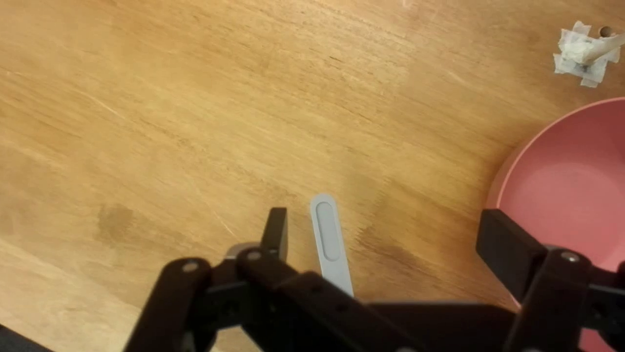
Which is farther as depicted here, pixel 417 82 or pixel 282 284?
pixel 417 82

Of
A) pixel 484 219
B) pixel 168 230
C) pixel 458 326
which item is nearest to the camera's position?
pixel 458 326

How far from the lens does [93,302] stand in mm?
315

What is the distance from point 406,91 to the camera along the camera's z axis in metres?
0.294

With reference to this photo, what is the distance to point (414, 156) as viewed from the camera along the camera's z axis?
0.967 feet

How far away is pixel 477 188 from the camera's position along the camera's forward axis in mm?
293

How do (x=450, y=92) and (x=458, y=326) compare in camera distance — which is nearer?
(x=458, y=326)

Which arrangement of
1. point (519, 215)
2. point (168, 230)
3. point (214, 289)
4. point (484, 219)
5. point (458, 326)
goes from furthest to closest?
point (168, 230), point (519, 215), point (484, 219), point (214, 289), point (458, 326)

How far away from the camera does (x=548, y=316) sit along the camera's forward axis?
81 millimetres

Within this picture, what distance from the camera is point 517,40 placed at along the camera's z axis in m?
0.288

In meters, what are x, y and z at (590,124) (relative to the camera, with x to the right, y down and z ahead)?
(0.194, -0.038, 0.252)

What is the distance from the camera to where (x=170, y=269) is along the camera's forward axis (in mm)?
106

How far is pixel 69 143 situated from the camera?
1.023 feet

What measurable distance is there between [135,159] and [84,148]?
1.82 inches

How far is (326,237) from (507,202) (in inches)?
6.06

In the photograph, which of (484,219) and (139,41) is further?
(139,41)

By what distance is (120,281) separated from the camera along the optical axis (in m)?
0.312

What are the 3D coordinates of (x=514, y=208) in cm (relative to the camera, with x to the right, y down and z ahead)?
(16.1, 2.4, 28.9)

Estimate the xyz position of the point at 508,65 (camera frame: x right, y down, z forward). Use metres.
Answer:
(0.156, -0.090, 0.289)

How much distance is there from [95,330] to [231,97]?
0.236 metres

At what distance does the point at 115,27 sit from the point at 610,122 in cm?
38.9

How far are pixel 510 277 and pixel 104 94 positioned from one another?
327 mm

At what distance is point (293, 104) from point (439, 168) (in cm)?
13.2
